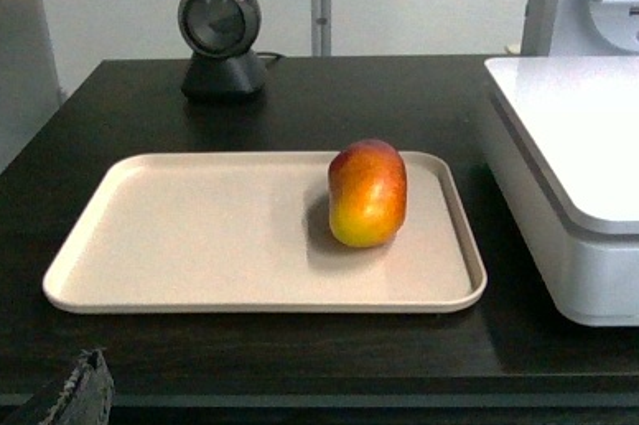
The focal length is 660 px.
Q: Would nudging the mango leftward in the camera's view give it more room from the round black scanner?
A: no
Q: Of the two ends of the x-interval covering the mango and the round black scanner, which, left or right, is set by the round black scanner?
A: left
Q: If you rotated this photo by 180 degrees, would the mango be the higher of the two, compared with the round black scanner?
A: yes
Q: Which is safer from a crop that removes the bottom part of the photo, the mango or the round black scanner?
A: the round black scanner
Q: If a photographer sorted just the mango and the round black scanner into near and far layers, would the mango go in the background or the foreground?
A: the foreground
